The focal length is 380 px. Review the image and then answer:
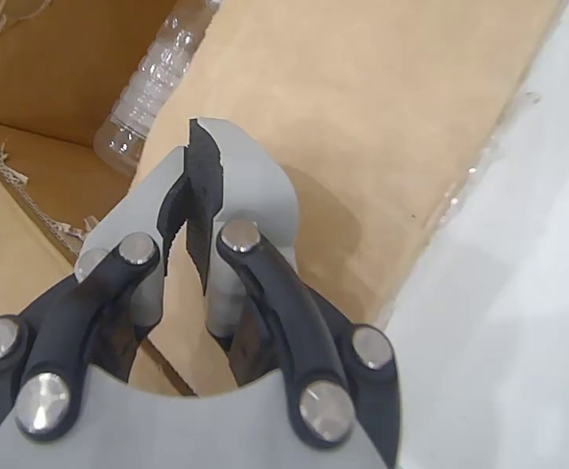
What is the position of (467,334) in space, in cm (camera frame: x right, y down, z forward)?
(10.5, 5.8, 26.2)

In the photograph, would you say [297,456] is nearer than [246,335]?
Yes

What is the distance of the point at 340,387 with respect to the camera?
0.231 ft

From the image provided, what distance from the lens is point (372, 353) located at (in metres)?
0.08

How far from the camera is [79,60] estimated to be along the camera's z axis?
0.896 ft

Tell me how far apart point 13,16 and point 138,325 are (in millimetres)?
277

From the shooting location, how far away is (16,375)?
6.1cm

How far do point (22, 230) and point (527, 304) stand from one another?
0.28 m

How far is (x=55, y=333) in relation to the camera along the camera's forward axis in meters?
0.06

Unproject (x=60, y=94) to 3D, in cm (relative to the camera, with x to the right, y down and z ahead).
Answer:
(-19.0, -11.5, 27.6)

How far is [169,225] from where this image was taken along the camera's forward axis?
0.320 feet

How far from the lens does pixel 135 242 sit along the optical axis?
0.281ft

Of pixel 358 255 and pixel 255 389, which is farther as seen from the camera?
pixel 358 255

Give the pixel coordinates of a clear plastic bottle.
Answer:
(159, 81)

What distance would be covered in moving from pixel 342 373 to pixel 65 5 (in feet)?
1.04

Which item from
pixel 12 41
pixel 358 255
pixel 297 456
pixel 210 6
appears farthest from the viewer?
pixel 210 6

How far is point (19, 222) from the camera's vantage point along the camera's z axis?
18.3cm
